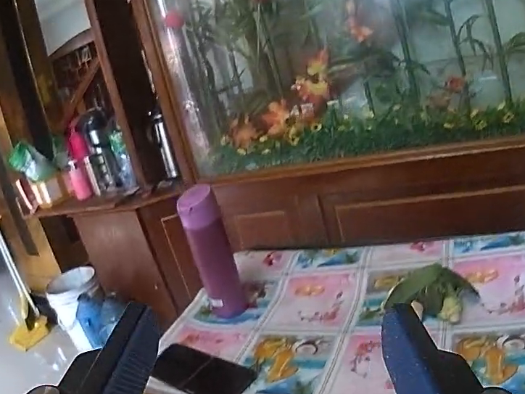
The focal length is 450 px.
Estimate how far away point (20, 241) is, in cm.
233.2
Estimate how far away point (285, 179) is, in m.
1.584
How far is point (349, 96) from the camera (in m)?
1.489
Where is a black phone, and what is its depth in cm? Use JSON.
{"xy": [214, 379], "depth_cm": 58.0}
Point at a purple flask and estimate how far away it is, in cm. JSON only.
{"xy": [197, 209], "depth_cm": 68.9}
